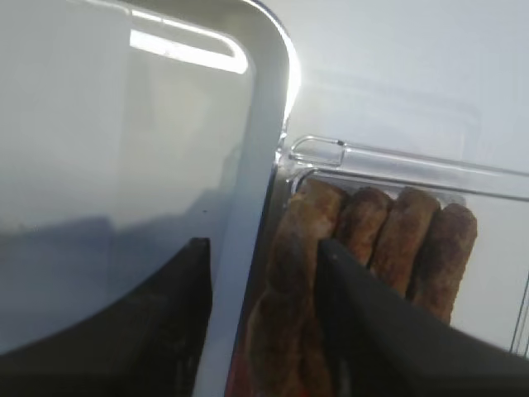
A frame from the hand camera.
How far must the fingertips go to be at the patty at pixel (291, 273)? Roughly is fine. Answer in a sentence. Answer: The straight-line distance between the gripper tips and the patty at pixel (291, 273) is 1 cm.
